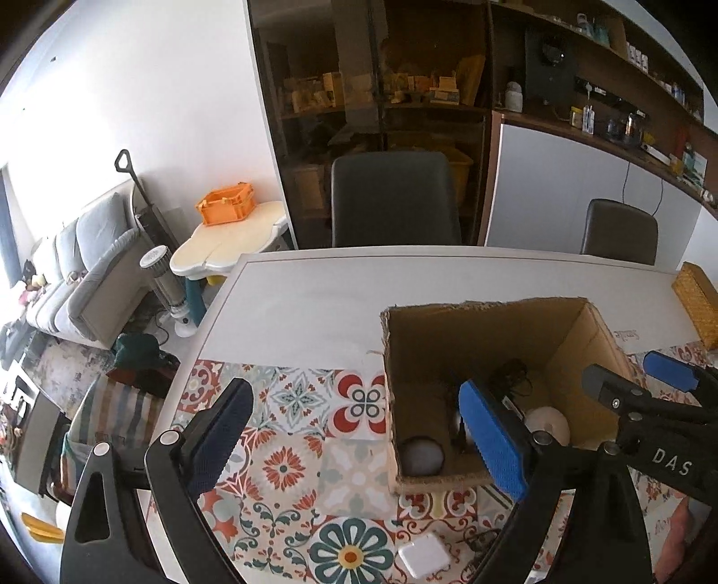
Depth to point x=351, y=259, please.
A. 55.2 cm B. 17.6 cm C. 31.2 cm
A.
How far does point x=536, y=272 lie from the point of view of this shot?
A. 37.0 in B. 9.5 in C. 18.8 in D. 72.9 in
C.
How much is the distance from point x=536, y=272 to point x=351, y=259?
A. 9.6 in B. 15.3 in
B.
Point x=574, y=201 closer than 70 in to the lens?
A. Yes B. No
A.
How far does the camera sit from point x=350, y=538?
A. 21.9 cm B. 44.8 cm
A.
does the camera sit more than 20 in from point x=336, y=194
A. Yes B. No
A.
